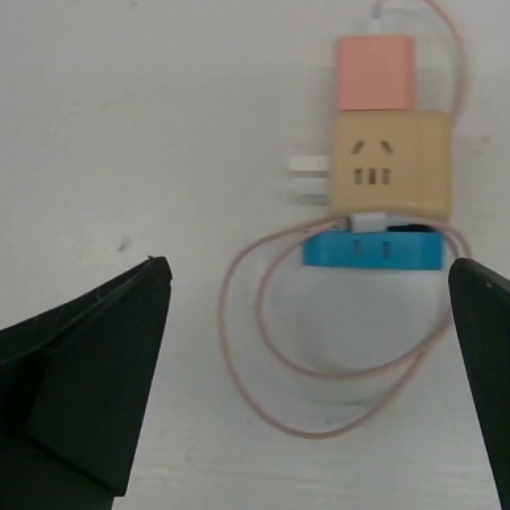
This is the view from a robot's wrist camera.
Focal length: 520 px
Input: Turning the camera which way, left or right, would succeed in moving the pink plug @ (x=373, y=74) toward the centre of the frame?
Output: right
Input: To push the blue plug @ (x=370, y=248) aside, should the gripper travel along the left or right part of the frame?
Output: right
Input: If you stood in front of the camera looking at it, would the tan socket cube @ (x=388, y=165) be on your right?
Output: no
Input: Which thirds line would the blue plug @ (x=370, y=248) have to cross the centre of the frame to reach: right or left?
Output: left
